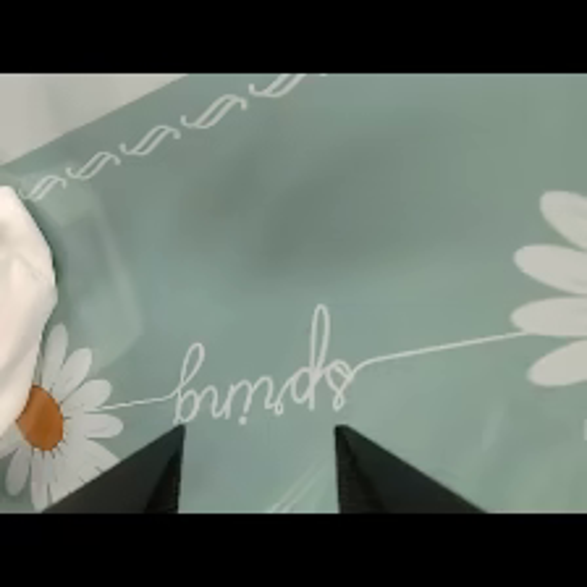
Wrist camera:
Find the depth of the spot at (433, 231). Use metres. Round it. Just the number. 0.23
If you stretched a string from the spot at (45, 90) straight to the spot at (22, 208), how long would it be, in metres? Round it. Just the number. 0.06
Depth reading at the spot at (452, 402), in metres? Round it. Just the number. 0.24
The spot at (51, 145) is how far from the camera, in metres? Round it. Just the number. 0.30
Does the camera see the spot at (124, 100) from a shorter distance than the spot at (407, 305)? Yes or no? no
